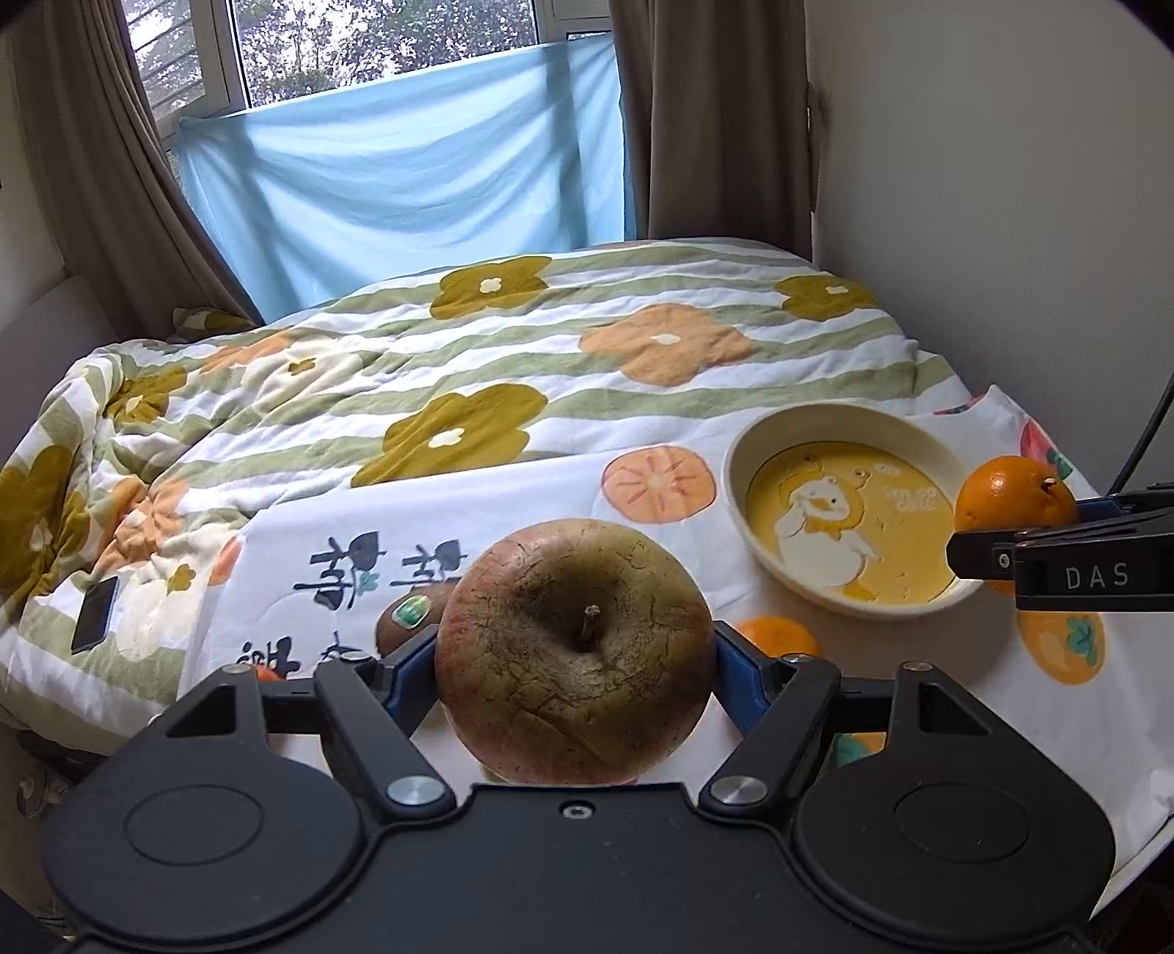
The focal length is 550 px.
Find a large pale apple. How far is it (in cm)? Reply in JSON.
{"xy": [577, 654], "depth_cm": 11.3}
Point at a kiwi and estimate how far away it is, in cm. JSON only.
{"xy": [422, 607], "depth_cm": 28.6}
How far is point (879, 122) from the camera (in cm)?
86.1
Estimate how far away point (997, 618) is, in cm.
26.9
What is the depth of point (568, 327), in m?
0.95
